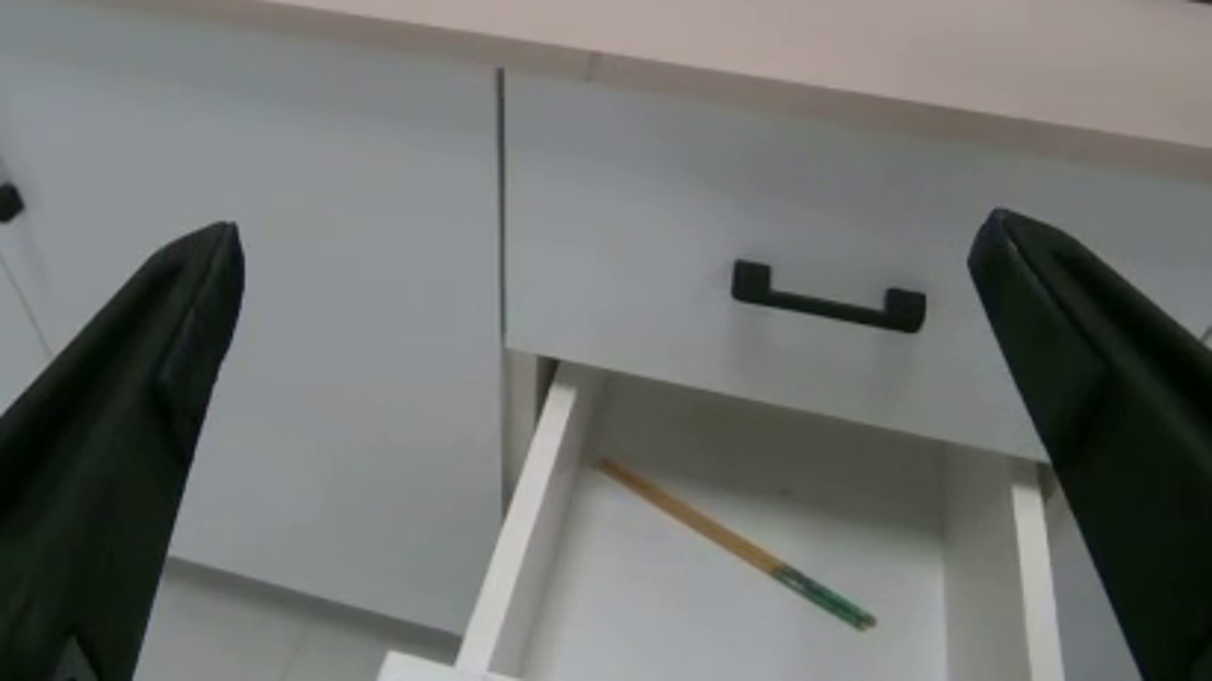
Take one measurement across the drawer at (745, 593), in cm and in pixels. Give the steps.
Actual span ≈ 33.2 cm
Opposite edges: (500, 541), (1059, 660)
Span in pixels = √((1059 - 500)² + (660 - 541)²) = 572 px
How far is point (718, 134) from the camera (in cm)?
48.1
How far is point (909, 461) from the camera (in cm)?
78.0
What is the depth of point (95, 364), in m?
0.098
